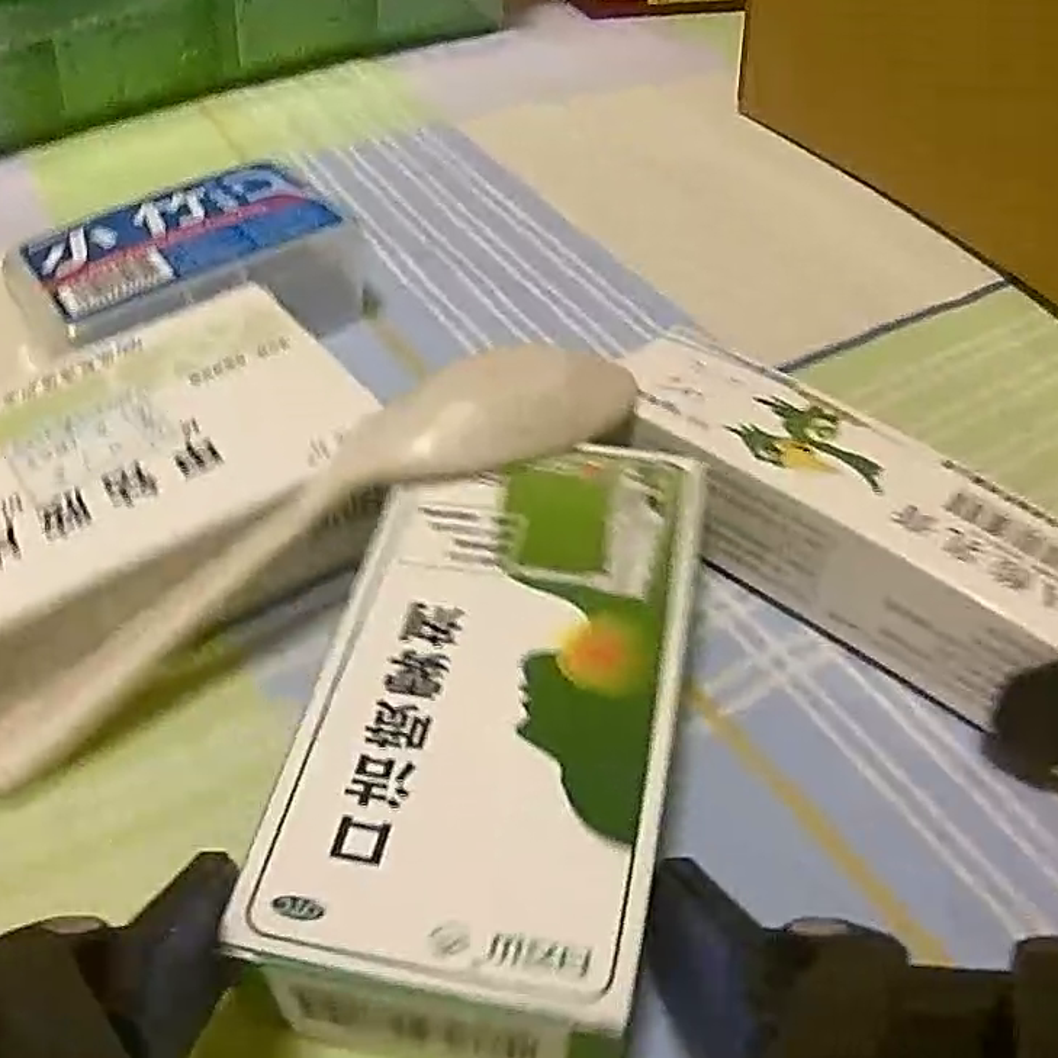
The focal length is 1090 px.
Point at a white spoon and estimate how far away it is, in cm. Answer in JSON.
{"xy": [489, 409], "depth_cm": 19.6}
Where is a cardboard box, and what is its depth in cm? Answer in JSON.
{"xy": [441, 894], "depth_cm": 13.4}
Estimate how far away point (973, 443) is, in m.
0.245
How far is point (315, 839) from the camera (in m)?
0.138
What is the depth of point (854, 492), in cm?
19.3
